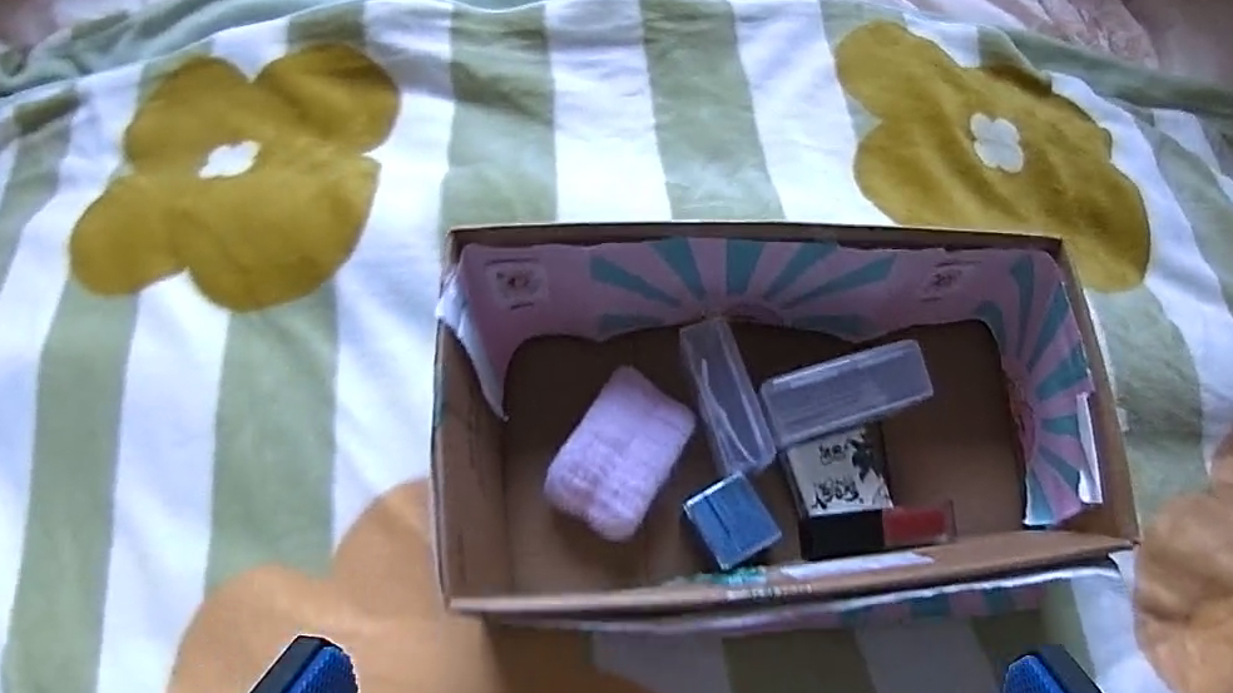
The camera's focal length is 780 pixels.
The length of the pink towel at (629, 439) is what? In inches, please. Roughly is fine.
about 3 inches

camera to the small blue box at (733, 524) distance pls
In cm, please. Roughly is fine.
about 38 centimetres

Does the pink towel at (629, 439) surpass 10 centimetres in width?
no

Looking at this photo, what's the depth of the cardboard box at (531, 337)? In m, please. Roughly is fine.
about 0.42 metres

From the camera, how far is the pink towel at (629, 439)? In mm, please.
about 383 millimetres

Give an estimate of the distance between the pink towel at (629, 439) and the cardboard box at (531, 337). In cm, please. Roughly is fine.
about 9 centimetres

